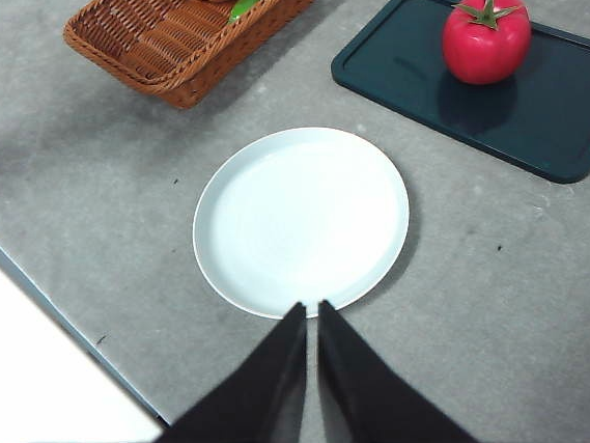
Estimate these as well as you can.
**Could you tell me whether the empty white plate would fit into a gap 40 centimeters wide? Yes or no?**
Yes.

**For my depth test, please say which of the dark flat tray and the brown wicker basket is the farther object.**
The brown wicker basket.

